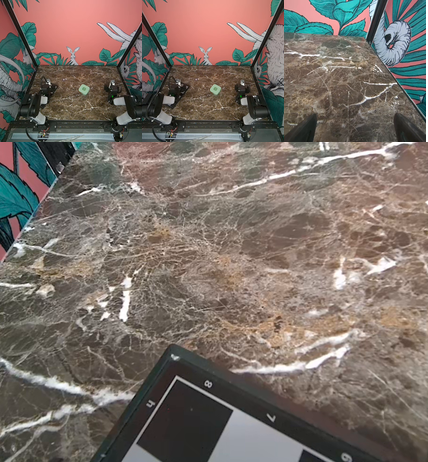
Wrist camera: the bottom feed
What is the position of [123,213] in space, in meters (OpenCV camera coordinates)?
(-0.085, -0.078, 0.299)

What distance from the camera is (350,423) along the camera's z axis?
0.155m

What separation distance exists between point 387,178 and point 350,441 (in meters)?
0.216

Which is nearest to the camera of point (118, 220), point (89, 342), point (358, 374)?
point (358, 374)

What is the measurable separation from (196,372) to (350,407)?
3.14 inches

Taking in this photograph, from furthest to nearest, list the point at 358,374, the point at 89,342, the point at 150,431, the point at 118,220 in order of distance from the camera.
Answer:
the point at 118,220, the point at 89,342, the point at 358,374, the point at 150,431

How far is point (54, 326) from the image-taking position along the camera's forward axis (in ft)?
0.759

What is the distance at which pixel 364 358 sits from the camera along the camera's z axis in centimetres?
17.2

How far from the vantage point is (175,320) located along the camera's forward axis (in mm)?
214

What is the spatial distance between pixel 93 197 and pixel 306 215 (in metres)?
0.215

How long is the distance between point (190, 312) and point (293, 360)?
7.5 cm

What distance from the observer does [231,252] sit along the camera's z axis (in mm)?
241

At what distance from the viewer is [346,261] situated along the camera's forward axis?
21.3 centimetres

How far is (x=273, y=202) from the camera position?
0.266 metres

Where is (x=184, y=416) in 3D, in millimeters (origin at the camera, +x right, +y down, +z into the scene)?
(-13, 48, 144)

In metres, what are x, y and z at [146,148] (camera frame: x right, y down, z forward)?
(-0.078, -0.167, 0.366)

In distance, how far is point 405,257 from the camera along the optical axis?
0.205 m

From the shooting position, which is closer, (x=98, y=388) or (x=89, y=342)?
(x=98, y=388)

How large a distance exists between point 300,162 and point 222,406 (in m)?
0.238

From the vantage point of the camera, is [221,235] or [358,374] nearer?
[358,374]

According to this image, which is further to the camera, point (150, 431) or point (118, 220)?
point (118, 220)

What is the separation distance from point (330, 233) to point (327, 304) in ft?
0.202

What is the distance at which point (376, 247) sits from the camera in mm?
215
